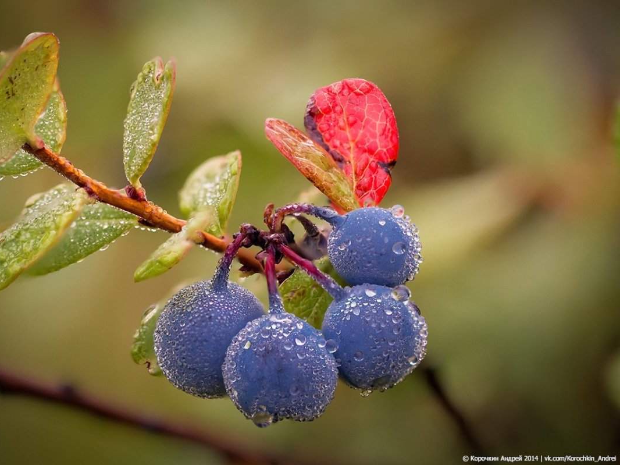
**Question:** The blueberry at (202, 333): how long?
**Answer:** 1.1 centimetres

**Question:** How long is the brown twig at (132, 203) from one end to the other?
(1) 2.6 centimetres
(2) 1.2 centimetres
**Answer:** (1)

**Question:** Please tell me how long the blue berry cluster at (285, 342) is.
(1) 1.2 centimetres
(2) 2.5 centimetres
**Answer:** (2)

